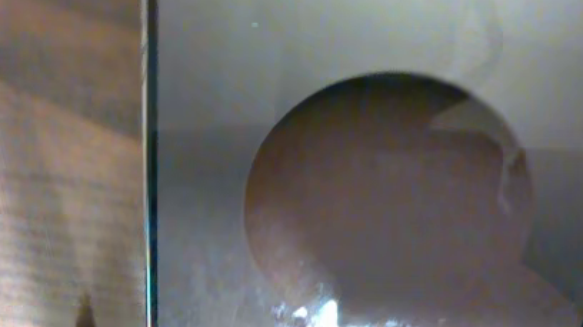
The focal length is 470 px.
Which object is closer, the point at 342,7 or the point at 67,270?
the point at 342,7

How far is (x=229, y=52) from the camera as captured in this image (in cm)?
7.3

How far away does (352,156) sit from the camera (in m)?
0.08

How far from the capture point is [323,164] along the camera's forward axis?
77 millimetres

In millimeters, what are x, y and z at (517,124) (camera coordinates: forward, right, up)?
(73, 36, 6)

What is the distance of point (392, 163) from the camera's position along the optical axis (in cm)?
7.5

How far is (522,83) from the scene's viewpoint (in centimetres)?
7.1

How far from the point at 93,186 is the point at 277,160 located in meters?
0.03

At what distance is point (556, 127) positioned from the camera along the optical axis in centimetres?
7.3

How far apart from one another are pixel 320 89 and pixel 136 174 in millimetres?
36

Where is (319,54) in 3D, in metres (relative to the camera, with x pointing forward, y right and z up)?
(0.072, 0.004, 0.016)

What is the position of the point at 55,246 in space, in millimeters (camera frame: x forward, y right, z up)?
(89, -44, -16)

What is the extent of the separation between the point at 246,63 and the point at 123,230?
0.04m

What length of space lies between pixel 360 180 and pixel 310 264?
0.02 meters

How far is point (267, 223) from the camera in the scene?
8.1cm

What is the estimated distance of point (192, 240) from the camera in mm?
84

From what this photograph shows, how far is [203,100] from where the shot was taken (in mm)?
76

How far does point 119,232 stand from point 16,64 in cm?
3.2

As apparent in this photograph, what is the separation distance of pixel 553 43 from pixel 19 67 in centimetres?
8.4
